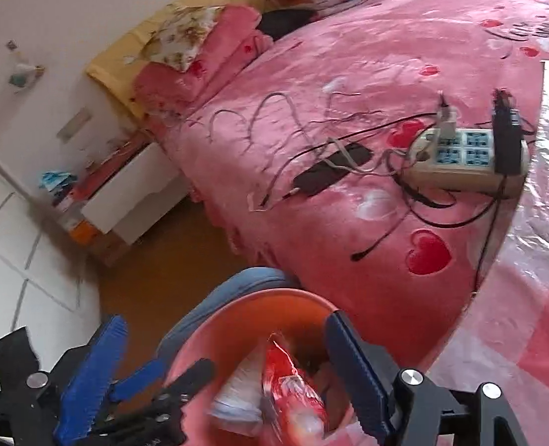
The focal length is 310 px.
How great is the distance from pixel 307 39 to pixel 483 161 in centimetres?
118.7

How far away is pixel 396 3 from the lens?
1.123 m

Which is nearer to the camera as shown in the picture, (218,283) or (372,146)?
(372,146)

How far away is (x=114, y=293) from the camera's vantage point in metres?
1.461

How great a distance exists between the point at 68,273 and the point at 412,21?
1.986 metres

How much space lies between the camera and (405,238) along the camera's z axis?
32.1cm

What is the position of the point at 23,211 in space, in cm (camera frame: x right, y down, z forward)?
(-145.4, -8.9, 134.1)

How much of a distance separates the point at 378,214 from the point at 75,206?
5.320ft

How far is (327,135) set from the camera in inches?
22.65

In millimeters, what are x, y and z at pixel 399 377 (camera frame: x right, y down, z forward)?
(39, 45, 77)

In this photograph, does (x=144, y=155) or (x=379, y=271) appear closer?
(x=379, y=271)

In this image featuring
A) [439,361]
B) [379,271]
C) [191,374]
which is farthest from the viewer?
[379,271]

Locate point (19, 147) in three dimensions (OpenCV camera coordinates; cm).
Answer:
(-156.6, -50.8, 137.2)

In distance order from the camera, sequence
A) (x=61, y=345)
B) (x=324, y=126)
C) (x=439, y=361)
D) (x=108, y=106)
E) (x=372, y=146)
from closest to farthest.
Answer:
(x=439, y=361) < (x=372, y=146) < (x=324, y=126) < (x=61, y=345) < (x=108, y=106)

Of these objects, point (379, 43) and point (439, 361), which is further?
point (379, 43)

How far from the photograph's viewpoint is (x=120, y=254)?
165.6 centimetres

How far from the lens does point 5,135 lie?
1.292 metres

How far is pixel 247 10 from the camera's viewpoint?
1280 mm

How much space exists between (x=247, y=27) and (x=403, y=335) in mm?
1530

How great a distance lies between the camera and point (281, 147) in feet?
2.023

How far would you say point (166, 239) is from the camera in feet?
5.148

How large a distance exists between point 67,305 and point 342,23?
1875mm

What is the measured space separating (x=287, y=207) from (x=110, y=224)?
4.036ft
